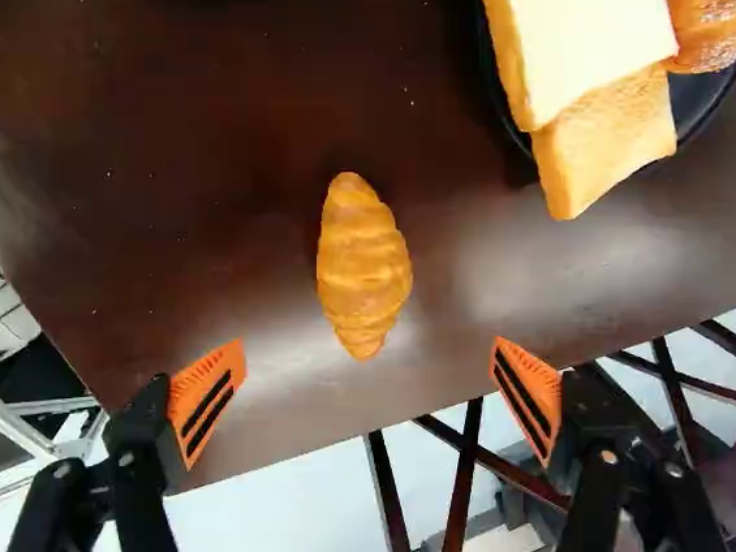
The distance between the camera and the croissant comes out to 19 cm.
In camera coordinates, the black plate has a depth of 23 cm.
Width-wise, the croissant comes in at 6 cm.
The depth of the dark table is 18 cm.
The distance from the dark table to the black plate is 43 cm.
